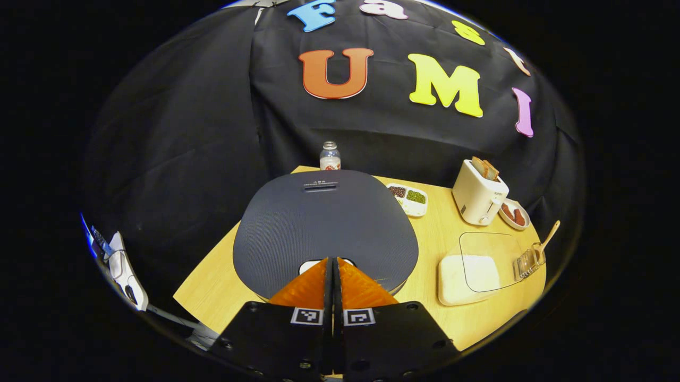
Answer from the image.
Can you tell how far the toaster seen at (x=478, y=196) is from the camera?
The toaster seen at (x=478, y=196) sits 0.366 m from the camera.
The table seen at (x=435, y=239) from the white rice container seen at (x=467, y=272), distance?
The real-world distance between the table seen at (x=435, y=239) and the white rice container seen at (x=467, y=272) is approximately 0.152 m.
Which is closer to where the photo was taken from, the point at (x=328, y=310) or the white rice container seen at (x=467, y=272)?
Looking at the point at (x=328, y=310) and the white rice container seen at (x=467, y=272), the camera sits closer to the point at (x=328, y=310).
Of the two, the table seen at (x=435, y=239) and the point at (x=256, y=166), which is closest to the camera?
Weighing the table seen at (x=435, y=239) against the point at (x=256, y=166) for camera distance, the nearer is the table seen at (x=435, y=239).
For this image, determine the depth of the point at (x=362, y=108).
Measured from the camera, the point at (x=362, y=108) is 0.606 m away.
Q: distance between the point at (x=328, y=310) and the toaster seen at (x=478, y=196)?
The real-world distance between the point at (x=328, y=310) and the toaster seen at (x=478, y=196) is approximately 0.509 m.
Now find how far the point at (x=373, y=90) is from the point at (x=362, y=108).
In the real scene, the point at (x=362, y=108) and the point at (x=373, y=90) are separated by 0.100 m, point to point.
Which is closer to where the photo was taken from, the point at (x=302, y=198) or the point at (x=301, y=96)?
When the point at (x=302, y=198) and the point at (x=301, y=96) are compared by distance to the camera, the closer is the point at (x=302, y=198).
